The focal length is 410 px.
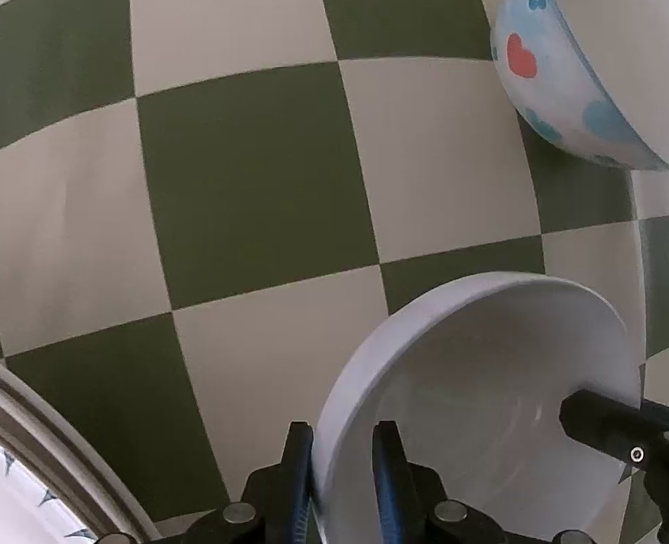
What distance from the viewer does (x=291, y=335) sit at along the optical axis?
0.533 feet

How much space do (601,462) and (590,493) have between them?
1.4 cm

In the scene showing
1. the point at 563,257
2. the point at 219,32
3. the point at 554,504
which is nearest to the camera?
the point at 554,504

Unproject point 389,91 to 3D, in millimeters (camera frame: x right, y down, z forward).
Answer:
(23, -78, 165)

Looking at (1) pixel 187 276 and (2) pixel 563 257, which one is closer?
(1) pixel 187 276

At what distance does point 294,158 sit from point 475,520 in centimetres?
13.8

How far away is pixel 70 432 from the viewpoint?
0.370 ft

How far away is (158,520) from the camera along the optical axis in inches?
6.13

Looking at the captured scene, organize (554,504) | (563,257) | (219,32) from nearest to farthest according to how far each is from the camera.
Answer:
1. (554,504)
2. (219,32)
3. (563,257)

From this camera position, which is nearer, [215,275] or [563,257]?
[215,275]

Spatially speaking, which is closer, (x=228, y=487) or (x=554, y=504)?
(x=554, y=504)

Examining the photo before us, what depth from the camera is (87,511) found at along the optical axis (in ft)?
0.35

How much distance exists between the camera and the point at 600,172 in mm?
187

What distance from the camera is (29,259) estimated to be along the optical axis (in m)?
0.14

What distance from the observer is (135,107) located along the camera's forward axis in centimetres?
14.7

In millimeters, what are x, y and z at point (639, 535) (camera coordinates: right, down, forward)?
(261, 212, 223)

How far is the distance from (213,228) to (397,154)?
8.0cm

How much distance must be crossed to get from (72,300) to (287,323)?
92 mm

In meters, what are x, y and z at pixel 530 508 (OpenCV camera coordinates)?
(0.079, 0.092, 0.131)

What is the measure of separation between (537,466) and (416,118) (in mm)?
153

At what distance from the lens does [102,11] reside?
140 mm

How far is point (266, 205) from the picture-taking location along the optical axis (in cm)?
15.8

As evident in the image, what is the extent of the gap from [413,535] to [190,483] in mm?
128
